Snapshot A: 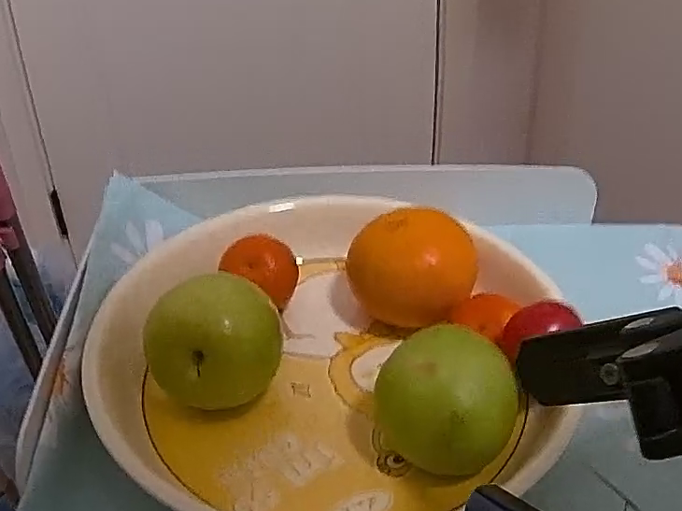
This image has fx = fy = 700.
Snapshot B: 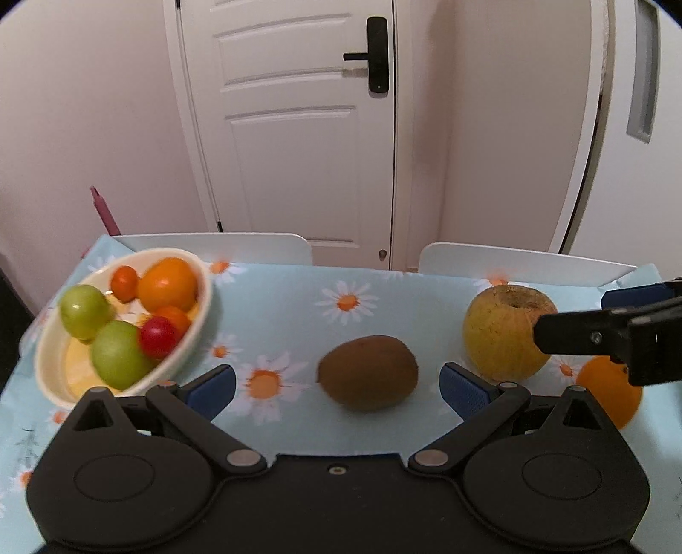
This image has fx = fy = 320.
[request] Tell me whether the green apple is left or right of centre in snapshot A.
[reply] left
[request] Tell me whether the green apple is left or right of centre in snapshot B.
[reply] left
